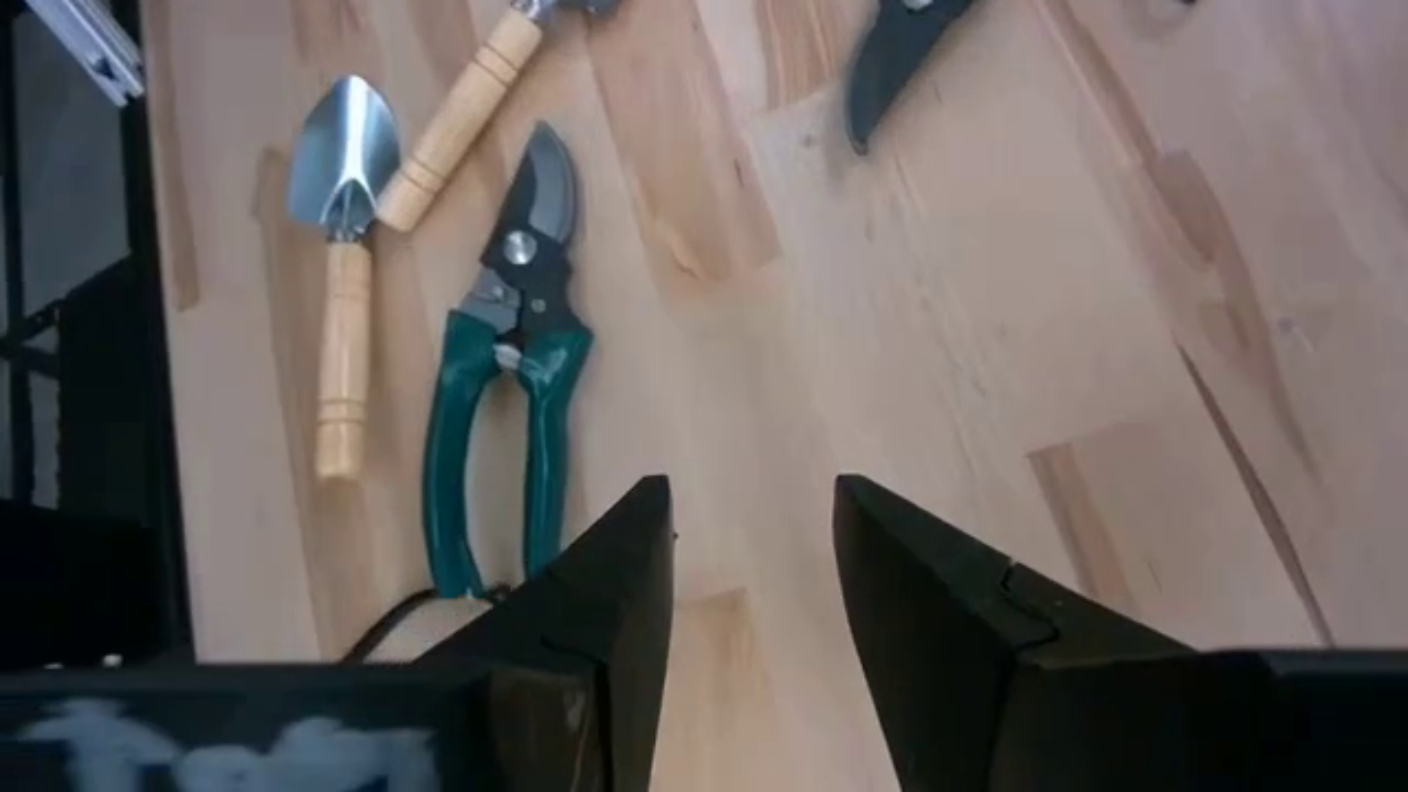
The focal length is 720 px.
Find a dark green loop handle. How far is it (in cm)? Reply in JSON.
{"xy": [555, 353], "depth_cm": 23.5}
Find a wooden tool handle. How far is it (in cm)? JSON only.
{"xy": [344, 366], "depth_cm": 25.6}
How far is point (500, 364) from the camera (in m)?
0.239
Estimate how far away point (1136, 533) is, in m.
0.178
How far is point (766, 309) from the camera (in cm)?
22.3
